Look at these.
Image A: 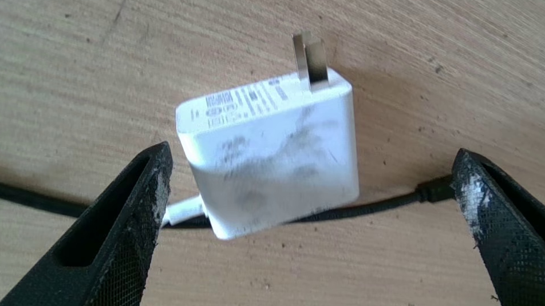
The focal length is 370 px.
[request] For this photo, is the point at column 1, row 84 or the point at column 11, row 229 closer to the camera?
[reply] point at column 1, row 84
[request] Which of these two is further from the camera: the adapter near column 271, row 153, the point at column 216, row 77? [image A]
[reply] point at column 216, row 77
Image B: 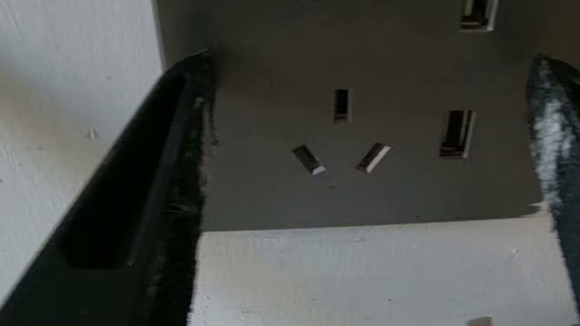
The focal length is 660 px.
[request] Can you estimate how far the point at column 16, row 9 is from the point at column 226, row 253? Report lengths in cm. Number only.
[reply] 7.9
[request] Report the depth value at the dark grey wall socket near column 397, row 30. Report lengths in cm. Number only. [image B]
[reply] 11.3
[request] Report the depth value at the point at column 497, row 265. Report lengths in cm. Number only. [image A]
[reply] 9.9
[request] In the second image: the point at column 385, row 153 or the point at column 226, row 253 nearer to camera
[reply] point at column 385, row 153
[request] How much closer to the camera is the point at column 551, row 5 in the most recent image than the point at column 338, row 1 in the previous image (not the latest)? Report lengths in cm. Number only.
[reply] 3.9
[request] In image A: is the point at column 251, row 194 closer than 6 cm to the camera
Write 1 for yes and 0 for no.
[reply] 0
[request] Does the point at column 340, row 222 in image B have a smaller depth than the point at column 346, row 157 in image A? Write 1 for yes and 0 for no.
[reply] 0
